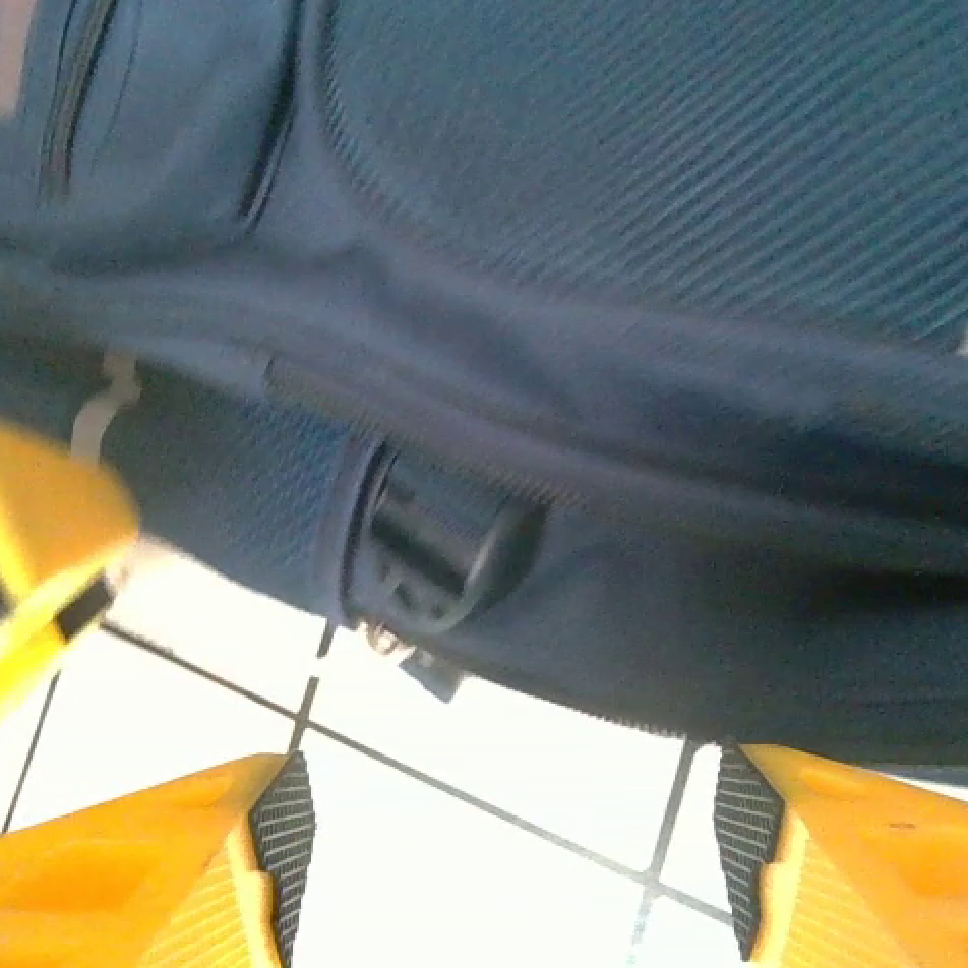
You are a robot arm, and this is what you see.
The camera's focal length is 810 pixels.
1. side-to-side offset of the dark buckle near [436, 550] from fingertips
1.3 centimeters left
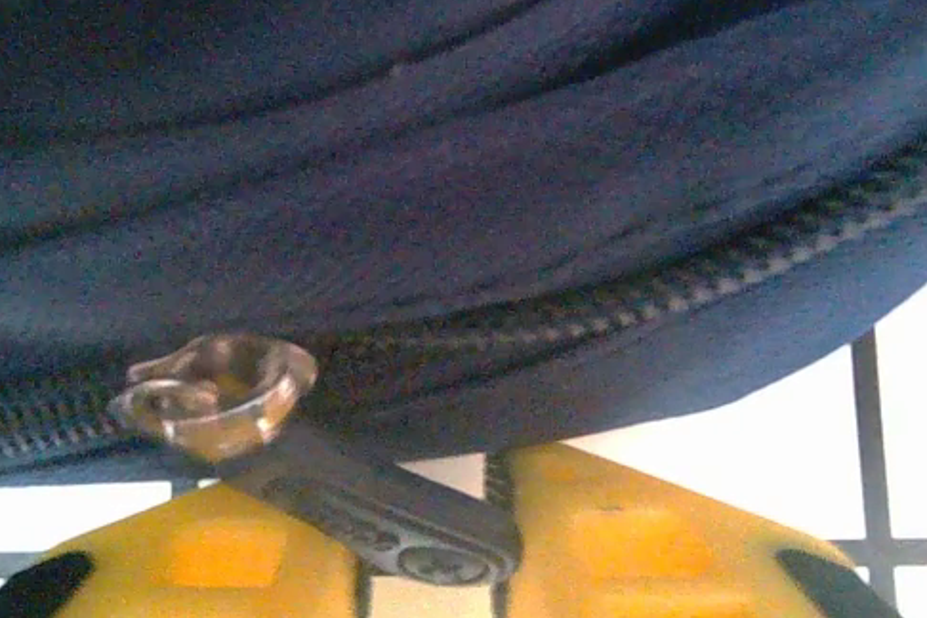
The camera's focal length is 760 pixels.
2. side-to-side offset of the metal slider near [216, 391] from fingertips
1.9 centimeters left
